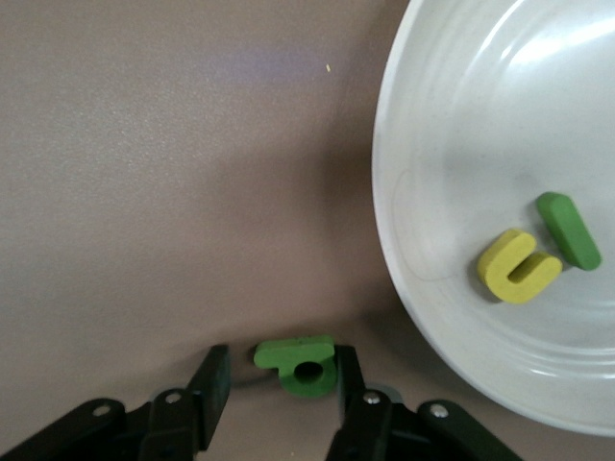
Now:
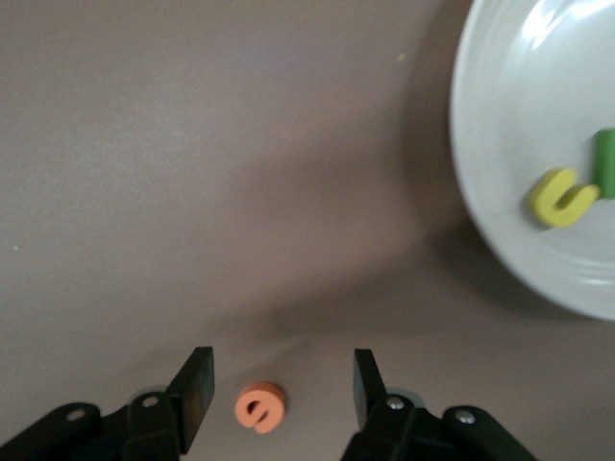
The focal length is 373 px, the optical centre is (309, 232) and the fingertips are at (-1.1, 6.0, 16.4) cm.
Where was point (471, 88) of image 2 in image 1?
[411, 115]
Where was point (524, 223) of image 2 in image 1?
[470, 292]
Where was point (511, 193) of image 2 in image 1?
[458, 252]
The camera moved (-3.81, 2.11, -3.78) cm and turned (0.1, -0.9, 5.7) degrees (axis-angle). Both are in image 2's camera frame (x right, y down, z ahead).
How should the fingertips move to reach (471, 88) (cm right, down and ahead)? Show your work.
Match in image 1: (411, 115)
Lens distortion: small
Corrected for the turn = (411, 115) rotated by (-0.1, 0.9, -5.7) degrees = (405, 105)
Disparity in x = 405 − 471 = -66 px
Pixels from centre = 405 − 309 = 96 px
Depth = (focal length × move right − pixels from centre × move ahead) ÷ disparity = (373 × (-3.81) − 96 × (-3.78)) ÷ (-66) = (-1421.13 − (-362.88)) ÷ (-66) = -1058.25 ÷ (-66) = 16.0 cm
Right of the camera = (x − centre x) × depth ÷ focal length = (471 − 309) × 16.0 ÷ 373 = 6.9 cm
Down from the camera = (y − centre y) × depth ÷ focal length = (88 − 232) × 16.0 ÷ 373 = -6.2 cm
From the fingertips = (right, down, depth) − fingertips = (6.9, -6.2, 16.0) − (-1.1, 6.0, 16.4) = (8.0, -12.2, -0.4) cm
Between the fingers? no
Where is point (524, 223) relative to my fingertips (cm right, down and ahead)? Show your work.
Match in image 1: (470, 292)
Lens distortion: small
Corrected for the turn = (470, 292) rotated by (-0.1, 0.9, -5.7) degrees = (482, 276)
Disparity in y = 276 − 223 = 53 px
Pixels from centre = 276 − 232 = 44 px
Depth = (focal length × move down − pixels from centre × move ahead) ÷ disparity = (373 × 2.11 − 44 × (-3.78)) ÷ 53 = (787.03 − (-166.32)) ÷ 53 = 953.35 ÷ 53 = 18.0 cm
Right of the camera = (x − centre x) × depth ÷ focal length = (524 − 309) × 18.0 ÷ 373 = 10.4 cm
Down from the camera = (y − centre y) × depth ÷ focal length = (223 − 232) × 18.0 ÷ 373 = -0.4 cm
From the fingertips = (right, down, depth) − fingertips = (10.4, -0.4, 18.0) − (-1.1, 6.0, 16.4) = (11.5, -6.4, 1.6) cm
Between the fingers? no
